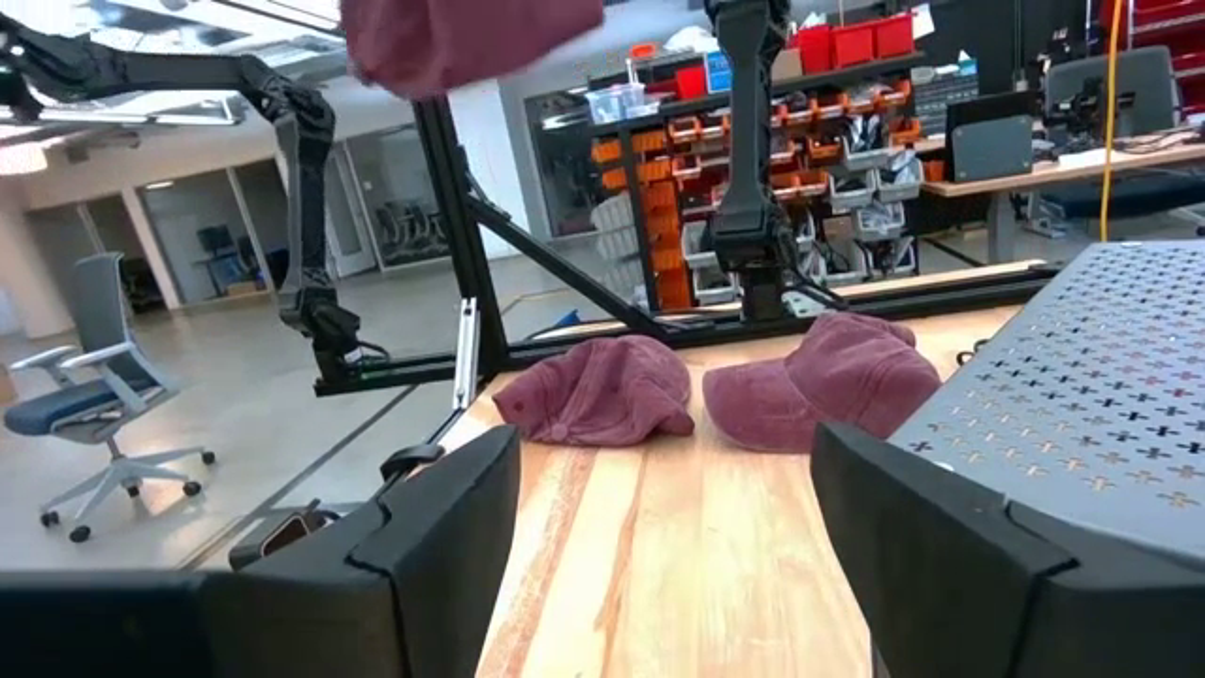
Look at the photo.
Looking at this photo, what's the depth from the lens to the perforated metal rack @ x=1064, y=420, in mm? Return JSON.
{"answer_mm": 206}
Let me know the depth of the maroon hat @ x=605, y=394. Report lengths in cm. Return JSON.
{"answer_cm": 60.0}
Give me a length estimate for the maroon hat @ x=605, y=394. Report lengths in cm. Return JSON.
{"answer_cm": 19.2}
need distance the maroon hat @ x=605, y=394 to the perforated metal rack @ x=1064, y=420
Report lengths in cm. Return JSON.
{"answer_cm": 42.5}
